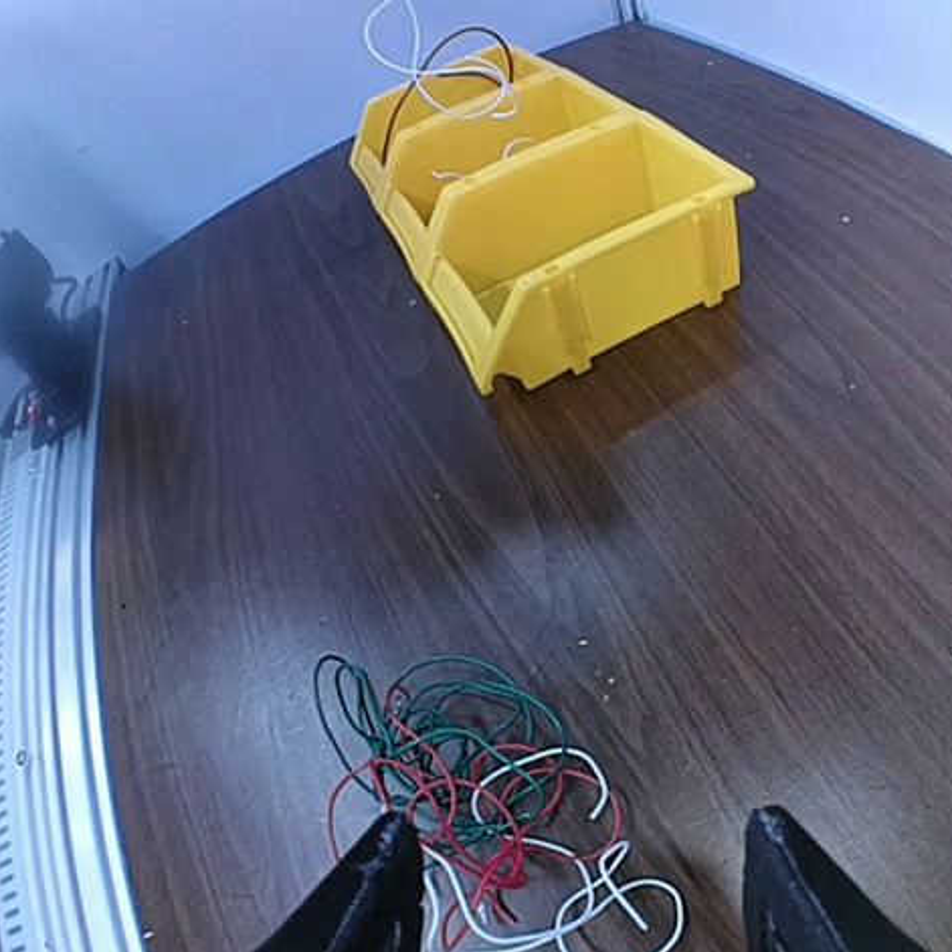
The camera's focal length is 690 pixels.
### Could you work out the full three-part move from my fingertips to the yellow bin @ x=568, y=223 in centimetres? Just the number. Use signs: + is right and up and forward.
[-0.5, +6.9, +40.3]

